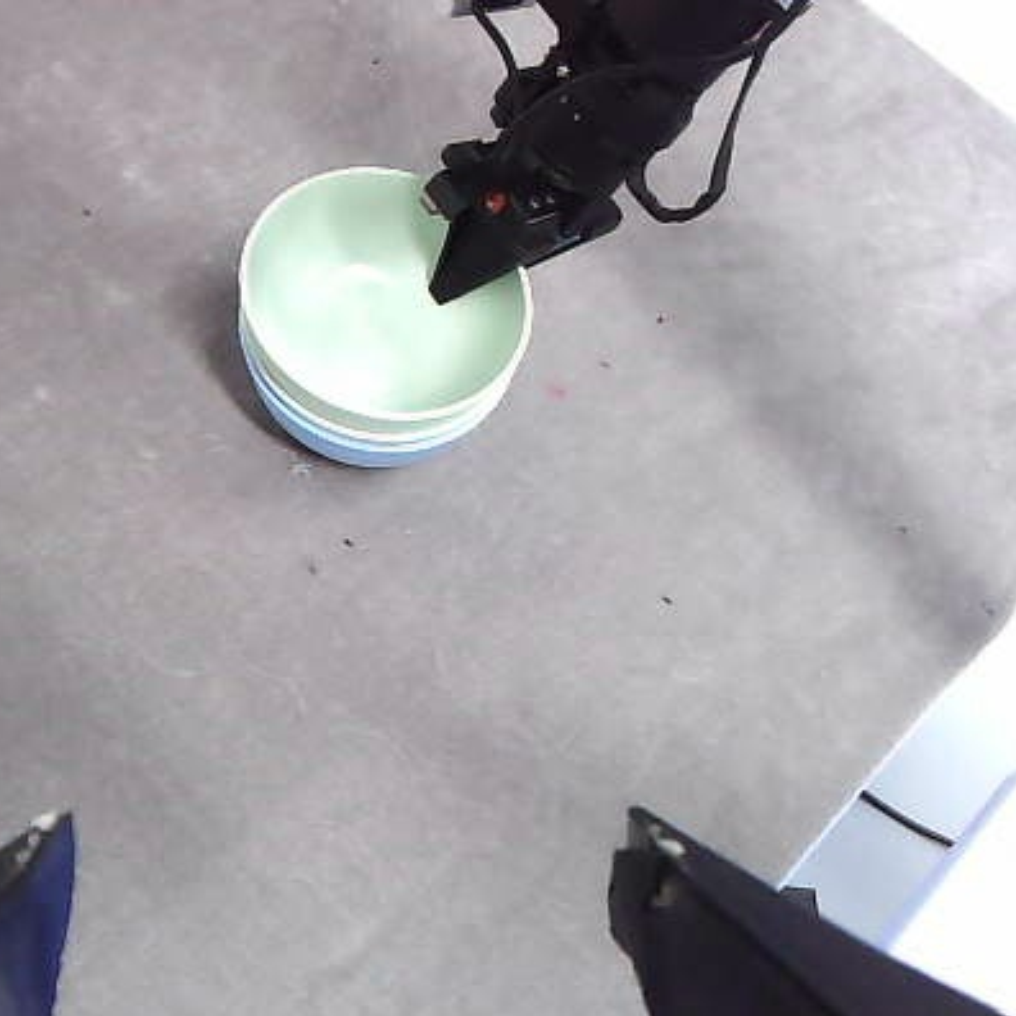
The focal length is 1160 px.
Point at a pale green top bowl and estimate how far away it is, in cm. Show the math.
Location: (342, 314)
Edges: (270, 205), (481, 396)
Span in pixels = √((481 − 270)² + (396 − 205)²) = 285 px
True span ≈ 13.7 cm
Depth = focal length × true span ÷ span in pixels = 1160 × 13.7 ÷ 285 = 55.8 cm
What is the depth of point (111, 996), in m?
0.464
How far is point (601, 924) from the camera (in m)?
0.514
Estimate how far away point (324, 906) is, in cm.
49.5
